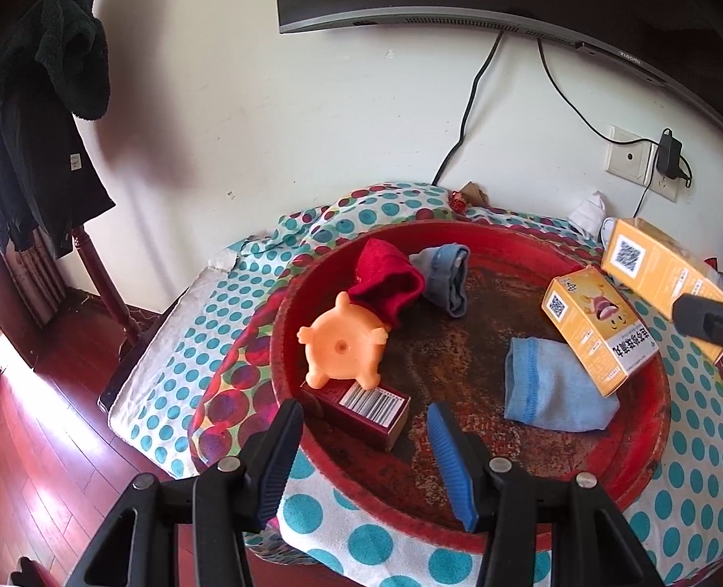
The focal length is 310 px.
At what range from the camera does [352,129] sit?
0.485m

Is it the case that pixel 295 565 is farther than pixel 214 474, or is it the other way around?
pixel 295 565

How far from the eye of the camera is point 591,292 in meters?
0.171

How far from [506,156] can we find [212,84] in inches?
23.27

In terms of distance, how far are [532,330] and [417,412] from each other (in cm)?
14.2

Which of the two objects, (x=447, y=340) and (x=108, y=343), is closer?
(x=447, y=340)

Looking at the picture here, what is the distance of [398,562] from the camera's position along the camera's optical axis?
0.115m

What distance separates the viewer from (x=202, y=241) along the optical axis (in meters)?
0.766

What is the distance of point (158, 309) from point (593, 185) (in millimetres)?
1481

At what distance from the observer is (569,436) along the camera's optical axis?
162mm

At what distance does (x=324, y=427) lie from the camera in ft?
0.613

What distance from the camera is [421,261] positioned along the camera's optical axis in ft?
0.889

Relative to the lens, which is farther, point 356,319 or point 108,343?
point 108,343

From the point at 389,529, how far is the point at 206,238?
2.672ft

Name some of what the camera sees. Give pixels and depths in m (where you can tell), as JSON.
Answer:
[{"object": "dark coat", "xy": [32, 130]}, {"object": "red cloth", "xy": [386, 279], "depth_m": 0.210}, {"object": "wooden floor", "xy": [47, 452]}, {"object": "dark red box", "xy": [363, 410], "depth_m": 0.165}, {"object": "orange toy pig", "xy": [341, 346], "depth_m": 0.174}, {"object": "grey-blue sock", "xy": [445, 275], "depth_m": 0.246}]

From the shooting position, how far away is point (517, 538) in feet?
0.138

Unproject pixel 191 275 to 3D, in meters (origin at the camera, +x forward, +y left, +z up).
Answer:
(0.874, 0.548, 0.069)

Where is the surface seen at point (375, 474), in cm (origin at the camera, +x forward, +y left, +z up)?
(15.8, -0.8, -10.8)
